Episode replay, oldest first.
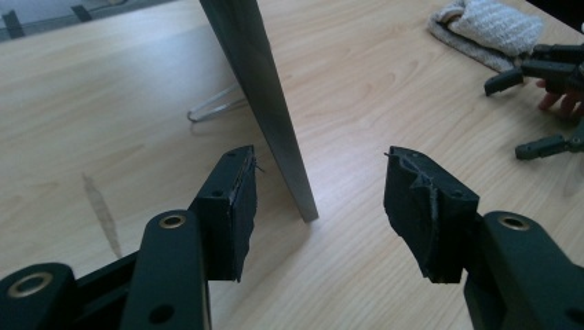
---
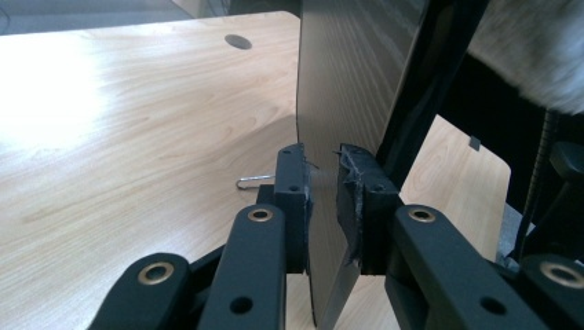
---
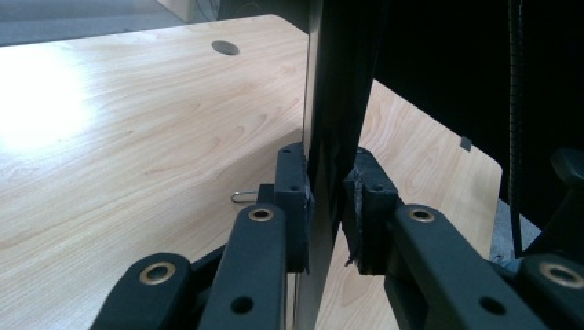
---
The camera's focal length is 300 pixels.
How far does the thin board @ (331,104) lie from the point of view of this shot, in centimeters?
I'd say 7.6 centimeters.

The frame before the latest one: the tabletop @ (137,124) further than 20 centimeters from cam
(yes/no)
Yes

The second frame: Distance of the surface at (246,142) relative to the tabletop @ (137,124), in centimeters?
roughly 12.1 centimeters

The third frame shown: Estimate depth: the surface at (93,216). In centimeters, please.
The depth is 25.2 centimeters.

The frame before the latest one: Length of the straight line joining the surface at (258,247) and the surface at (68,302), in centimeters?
Roughly 21.3 centimeters.

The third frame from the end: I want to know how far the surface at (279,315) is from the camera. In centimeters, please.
Looks like 21.5 centimeters.

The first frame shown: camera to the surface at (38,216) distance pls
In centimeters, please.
Approximately 22.7 centimeters.

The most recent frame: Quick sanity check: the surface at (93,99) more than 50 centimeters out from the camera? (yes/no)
No

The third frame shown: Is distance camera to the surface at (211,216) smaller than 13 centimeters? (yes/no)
No

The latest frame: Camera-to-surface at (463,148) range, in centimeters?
The camera is 56.9 centimeters from the surface at (463,148).

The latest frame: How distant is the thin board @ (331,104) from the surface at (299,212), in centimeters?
Looks like 3.0 centimeters.

